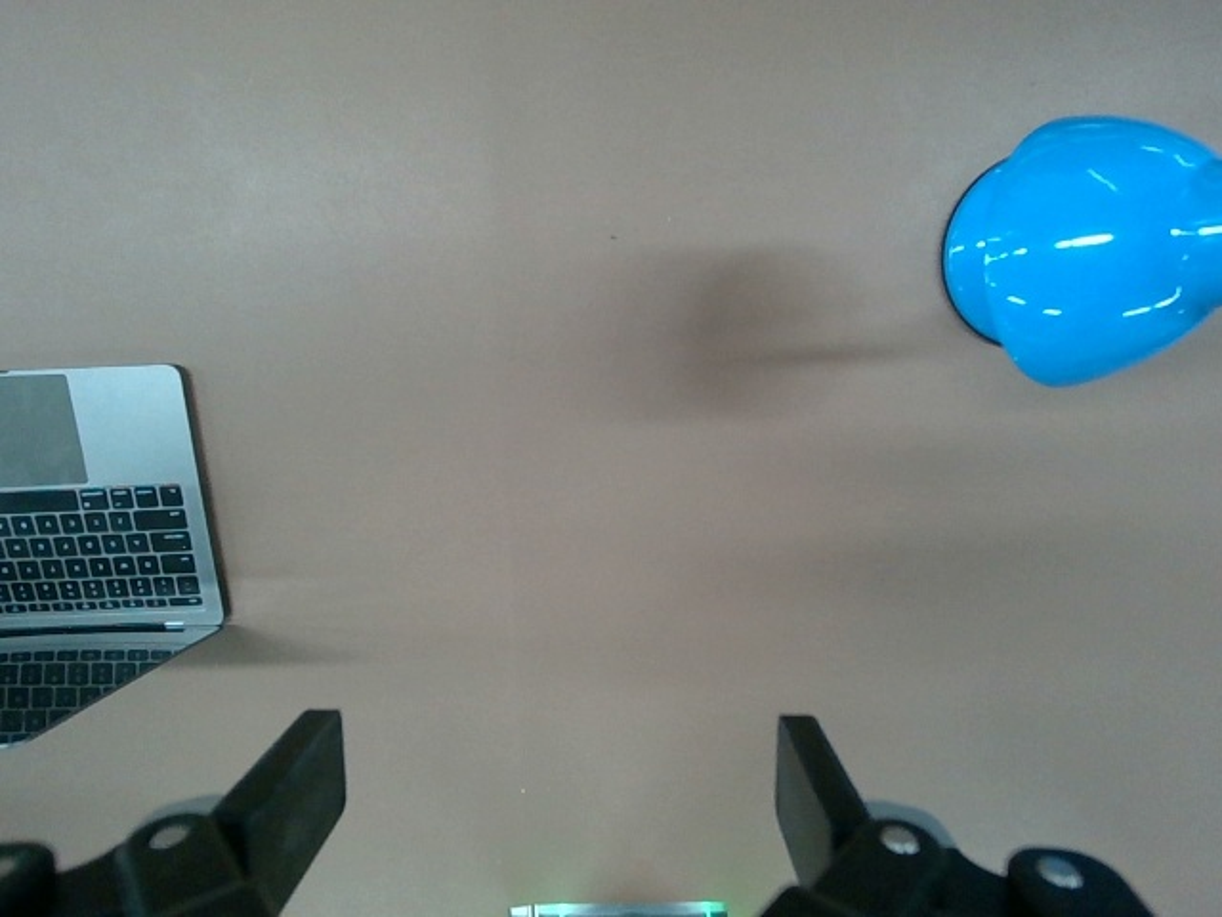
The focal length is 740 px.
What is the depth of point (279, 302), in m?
0.54
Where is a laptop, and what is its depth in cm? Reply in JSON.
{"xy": [111, 583], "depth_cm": 58.4}
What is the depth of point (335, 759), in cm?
14.6
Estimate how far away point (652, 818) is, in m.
0.65
